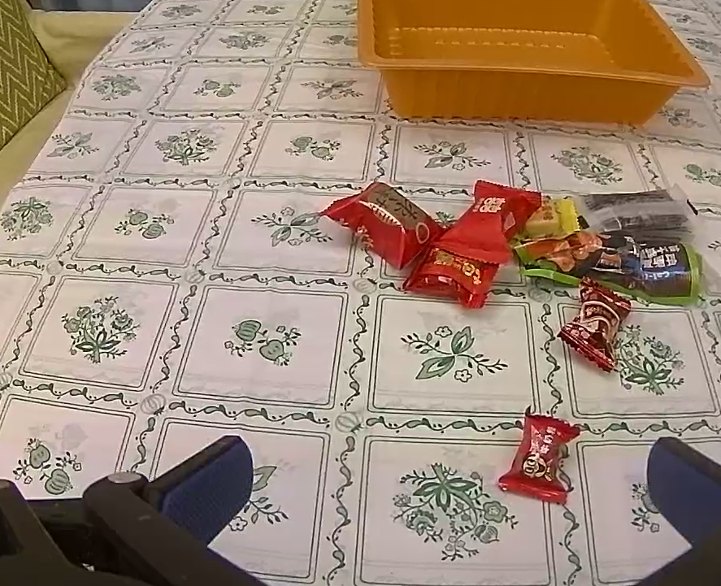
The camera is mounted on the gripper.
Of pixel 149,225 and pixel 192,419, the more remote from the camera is pixel 149,225.
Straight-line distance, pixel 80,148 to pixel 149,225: 0.132 m.
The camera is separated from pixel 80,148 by 0.450 m.
